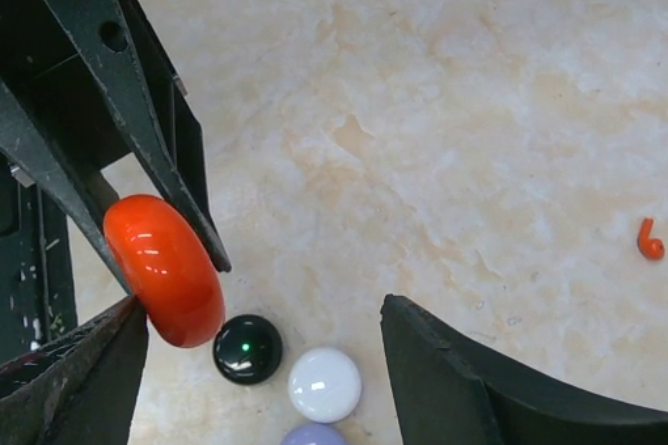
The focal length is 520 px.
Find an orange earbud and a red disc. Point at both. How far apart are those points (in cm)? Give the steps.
Orange earbud: at (651, 248), depth ≈ 36.8 cm
Red disc: at (161, 257), depth ≈ 14.1 cm
Difference across the image ≈ 30.1 cm
Depth difference = 36.8 - 14.1 = 22.7 cm
Total distance = √(difference across the image² + depth difference²) = √(30.1² + 22.7²) = 37.7 cm
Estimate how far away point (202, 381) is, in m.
0.364
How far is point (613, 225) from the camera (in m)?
0.384
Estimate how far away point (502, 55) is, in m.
0.444
